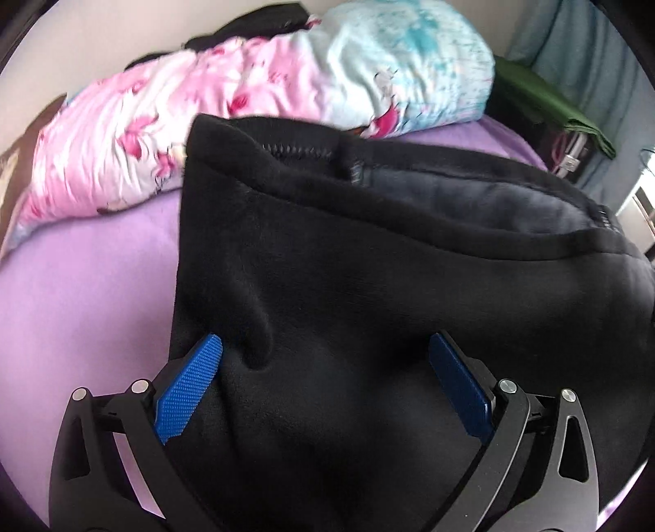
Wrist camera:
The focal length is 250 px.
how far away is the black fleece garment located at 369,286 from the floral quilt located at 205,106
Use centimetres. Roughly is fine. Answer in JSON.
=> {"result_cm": 29}
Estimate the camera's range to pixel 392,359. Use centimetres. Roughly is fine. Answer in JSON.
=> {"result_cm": 11}
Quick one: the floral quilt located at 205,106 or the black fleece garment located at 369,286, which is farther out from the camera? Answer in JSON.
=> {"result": "floral quilt"}
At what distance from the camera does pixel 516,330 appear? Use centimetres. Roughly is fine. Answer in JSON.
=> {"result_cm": 10}
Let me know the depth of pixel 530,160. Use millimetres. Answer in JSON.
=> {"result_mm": 345}
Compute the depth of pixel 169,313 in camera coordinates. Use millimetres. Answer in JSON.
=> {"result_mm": 225}
